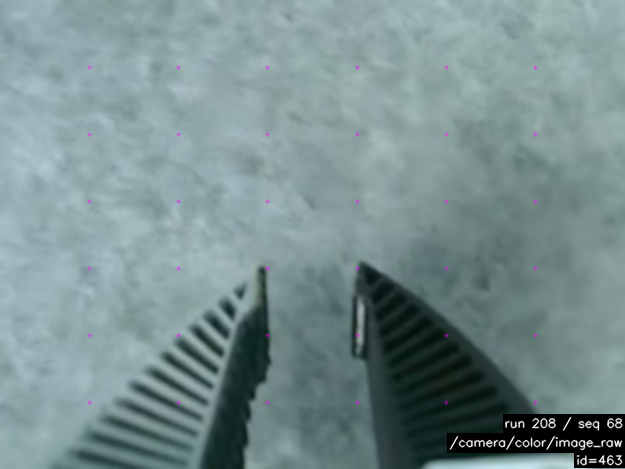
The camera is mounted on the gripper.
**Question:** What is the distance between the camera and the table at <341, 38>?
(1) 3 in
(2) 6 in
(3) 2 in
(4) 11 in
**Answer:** 2

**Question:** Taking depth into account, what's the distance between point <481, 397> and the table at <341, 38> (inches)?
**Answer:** 4 in.

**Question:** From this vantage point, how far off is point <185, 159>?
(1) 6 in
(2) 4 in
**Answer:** 1

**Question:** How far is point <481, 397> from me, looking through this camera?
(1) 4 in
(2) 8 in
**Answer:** 1

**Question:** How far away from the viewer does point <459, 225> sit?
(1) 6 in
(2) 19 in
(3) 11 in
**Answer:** 1

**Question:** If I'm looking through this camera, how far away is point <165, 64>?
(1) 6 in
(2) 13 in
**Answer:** 1

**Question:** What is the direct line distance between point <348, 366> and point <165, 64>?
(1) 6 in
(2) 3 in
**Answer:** 2

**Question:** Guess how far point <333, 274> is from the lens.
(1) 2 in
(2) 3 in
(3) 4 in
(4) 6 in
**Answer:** 4

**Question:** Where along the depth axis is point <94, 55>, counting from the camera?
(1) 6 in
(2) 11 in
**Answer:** 1

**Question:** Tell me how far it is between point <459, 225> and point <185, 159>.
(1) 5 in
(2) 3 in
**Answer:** 2

